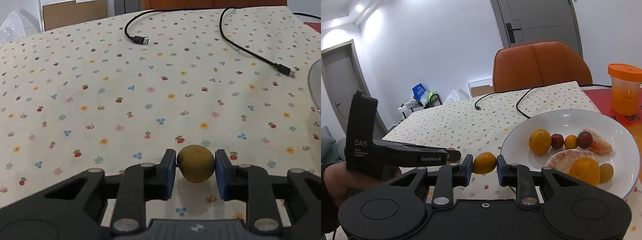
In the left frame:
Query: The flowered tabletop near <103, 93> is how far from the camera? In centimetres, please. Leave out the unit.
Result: 23.3
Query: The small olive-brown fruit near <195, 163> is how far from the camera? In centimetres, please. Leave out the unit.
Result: 14.1
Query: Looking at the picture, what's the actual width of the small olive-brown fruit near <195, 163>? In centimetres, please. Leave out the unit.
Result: 2.2
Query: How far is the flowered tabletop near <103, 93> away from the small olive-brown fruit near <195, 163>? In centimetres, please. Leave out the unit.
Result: 13.9
